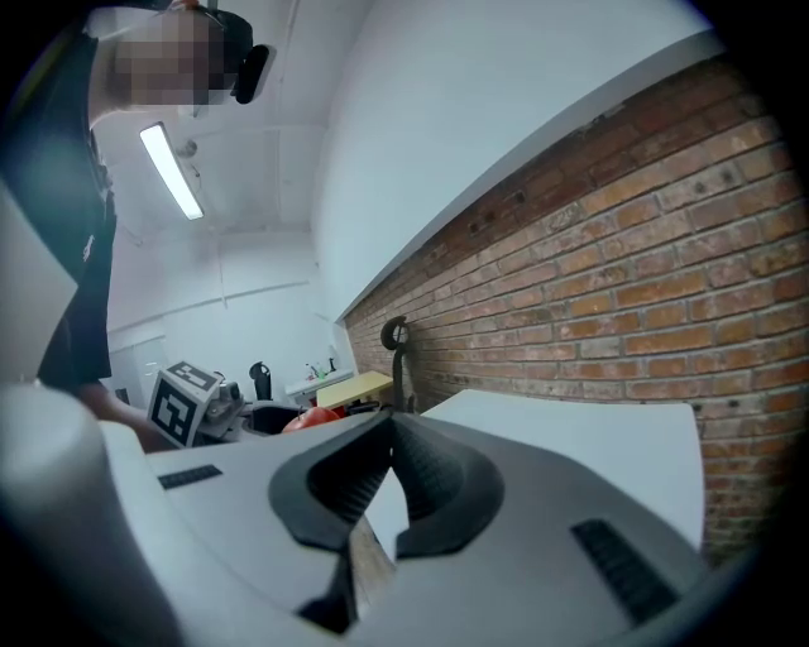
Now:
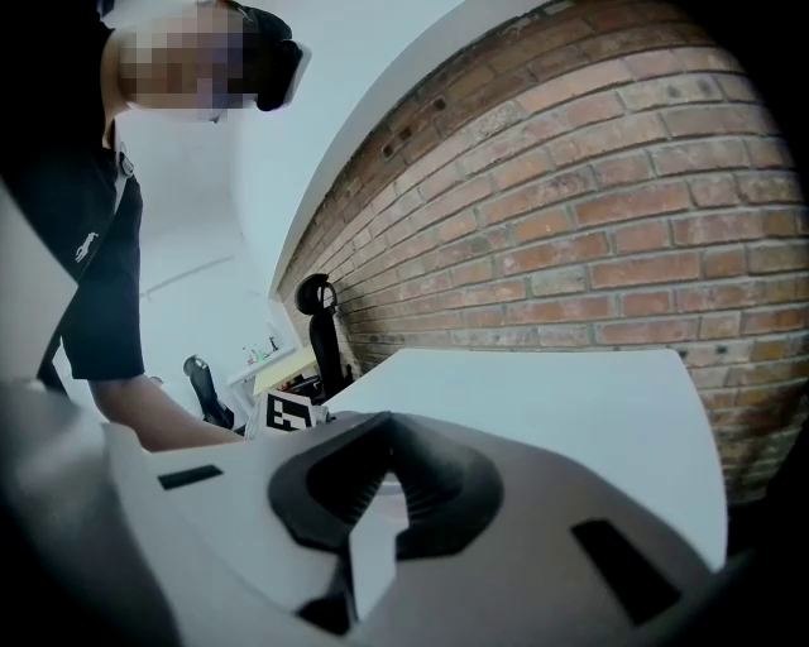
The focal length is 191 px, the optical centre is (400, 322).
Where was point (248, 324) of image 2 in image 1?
[312, 343]
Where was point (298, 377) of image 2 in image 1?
[357, 400]
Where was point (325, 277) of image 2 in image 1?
[404, 318]
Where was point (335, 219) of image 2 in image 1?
[418, 272]
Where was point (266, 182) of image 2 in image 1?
[356, 229]
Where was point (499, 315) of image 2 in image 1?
[554, 370]
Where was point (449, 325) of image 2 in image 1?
[511, 374]
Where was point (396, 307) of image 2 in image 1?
[465, 353]
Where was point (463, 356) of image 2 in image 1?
[520, 401]
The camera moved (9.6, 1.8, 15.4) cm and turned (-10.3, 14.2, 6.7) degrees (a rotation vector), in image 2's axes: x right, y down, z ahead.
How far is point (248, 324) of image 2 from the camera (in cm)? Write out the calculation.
Same point in image 1: (312, 343)
Lens distortion: too large to triangulate
Estimated depth ≈ 192.7 cm
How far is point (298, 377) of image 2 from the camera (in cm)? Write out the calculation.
Same point in image 1: (357, 400)
Lens distortion: too large to triangulate
Estimated depth ≈ 127.4 cm
